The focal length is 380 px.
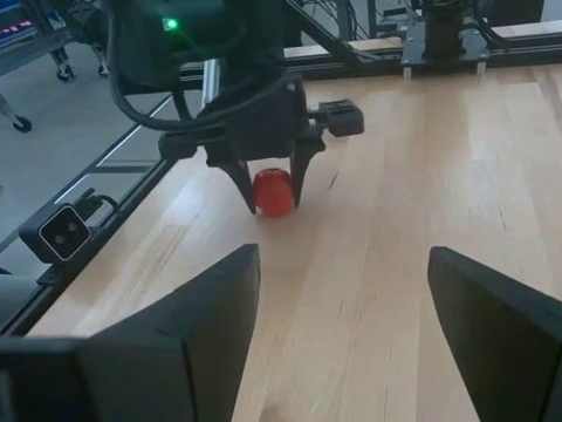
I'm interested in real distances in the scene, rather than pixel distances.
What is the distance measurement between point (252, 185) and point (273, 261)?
0.270 feet

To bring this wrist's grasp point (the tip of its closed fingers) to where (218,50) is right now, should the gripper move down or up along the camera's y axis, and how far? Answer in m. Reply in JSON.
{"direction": "up", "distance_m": 0.133}

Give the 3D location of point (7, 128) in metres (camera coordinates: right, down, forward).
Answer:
(-2.380, -0.721, 3.476)

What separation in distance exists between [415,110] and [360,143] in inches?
4.04

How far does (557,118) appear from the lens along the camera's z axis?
418 millimetres

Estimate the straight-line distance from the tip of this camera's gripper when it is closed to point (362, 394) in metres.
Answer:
0.167

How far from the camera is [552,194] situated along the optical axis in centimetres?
33.1

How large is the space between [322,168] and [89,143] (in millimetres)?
2810

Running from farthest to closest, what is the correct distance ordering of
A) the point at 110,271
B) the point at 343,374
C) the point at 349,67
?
the point at 349,67, the point at 110,271, the point at 343,374

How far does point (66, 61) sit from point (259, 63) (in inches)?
176.99

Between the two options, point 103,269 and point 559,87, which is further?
point 559,87

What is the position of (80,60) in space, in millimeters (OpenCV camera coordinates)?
(-2469, -1859, 4852)

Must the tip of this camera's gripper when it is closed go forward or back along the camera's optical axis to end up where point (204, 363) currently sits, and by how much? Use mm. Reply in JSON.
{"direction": "back", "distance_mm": 44}

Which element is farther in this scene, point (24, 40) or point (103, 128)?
point (24, 40)

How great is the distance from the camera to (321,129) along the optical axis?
345 millimetres

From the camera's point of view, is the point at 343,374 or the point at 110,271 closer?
the point at 343,374

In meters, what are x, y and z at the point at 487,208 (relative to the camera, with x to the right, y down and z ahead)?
(0.190, -0.003, 0.337)

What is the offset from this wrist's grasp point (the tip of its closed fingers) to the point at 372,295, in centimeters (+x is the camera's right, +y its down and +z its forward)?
(5.4, 4.8, 18.6)

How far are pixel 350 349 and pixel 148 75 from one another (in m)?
0.234

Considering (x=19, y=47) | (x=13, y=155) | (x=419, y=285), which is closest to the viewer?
(x=419, y=285)

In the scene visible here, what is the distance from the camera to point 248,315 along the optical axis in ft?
0.304

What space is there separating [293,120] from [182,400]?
0.861 feet

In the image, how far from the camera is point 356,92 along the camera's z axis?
588 millimetres

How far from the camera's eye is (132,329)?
0.062m

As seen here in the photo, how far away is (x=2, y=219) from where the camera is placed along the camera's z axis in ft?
7.373

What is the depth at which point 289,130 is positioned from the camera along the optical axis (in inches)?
11.83

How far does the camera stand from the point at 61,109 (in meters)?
3.591
